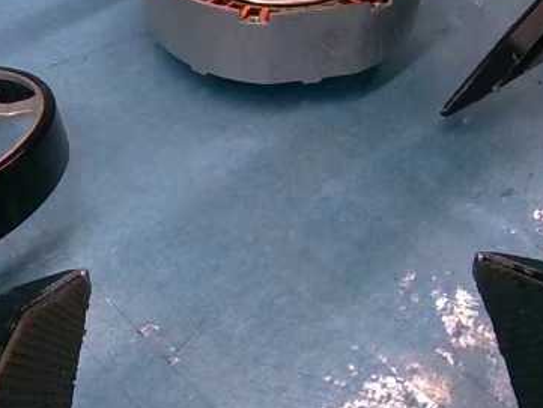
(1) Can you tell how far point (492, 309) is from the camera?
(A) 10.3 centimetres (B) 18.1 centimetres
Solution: A
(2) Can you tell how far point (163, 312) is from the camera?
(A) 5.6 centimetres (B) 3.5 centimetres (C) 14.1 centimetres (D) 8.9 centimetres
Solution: C
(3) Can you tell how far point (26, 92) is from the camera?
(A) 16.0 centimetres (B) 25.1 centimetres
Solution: A
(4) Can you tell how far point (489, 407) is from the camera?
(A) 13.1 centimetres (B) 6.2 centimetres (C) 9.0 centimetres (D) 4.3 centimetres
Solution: A
